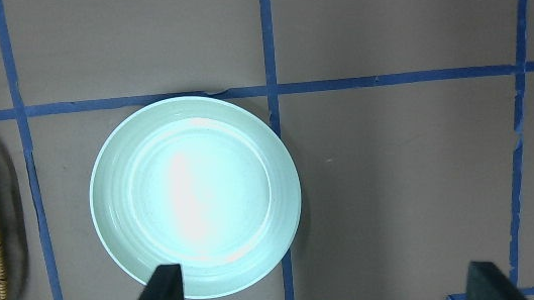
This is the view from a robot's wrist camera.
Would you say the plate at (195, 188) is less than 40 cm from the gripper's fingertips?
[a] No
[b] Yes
[b]
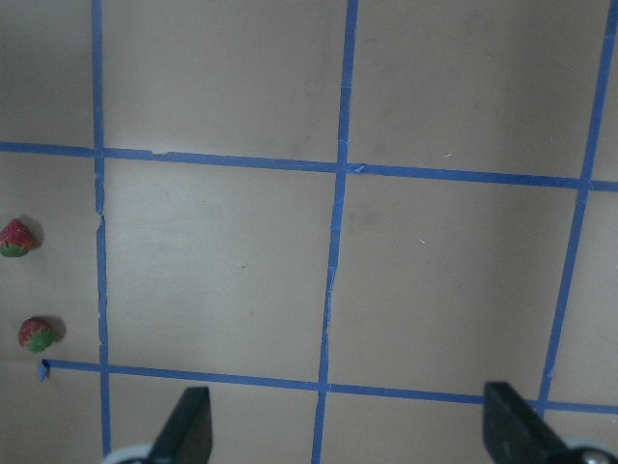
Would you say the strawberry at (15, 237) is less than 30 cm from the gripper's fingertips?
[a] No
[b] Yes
[a]
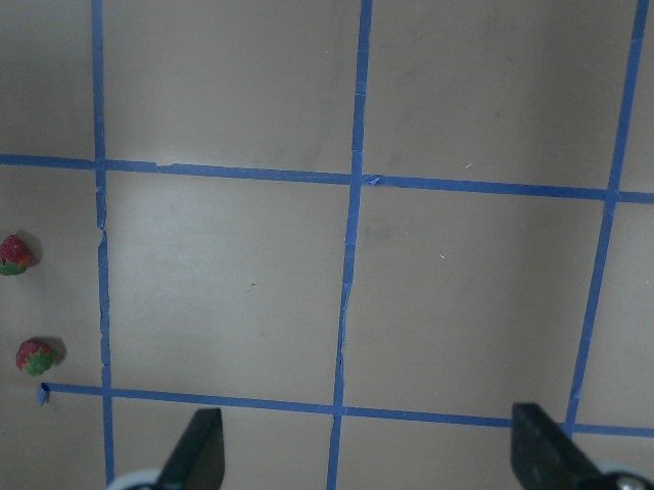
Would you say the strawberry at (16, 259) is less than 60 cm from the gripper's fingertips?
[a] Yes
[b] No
[a]
